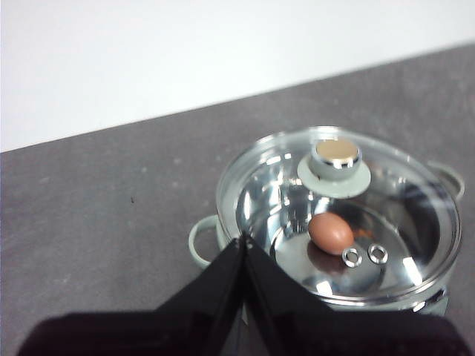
To fit around the egg at pixel (330,233), the fingers should spread 5.1 cm.
